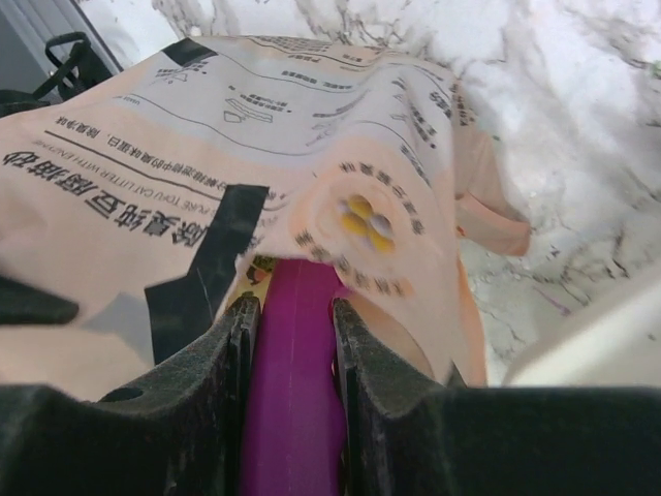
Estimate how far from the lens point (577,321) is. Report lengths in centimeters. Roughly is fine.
21 cm
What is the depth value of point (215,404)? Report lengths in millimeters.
77 mm
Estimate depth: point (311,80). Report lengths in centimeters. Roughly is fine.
22 cm
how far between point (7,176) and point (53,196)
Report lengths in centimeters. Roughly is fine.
2 cm
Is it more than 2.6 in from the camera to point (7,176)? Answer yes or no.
yes
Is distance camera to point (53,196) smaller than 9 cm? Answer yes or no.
no
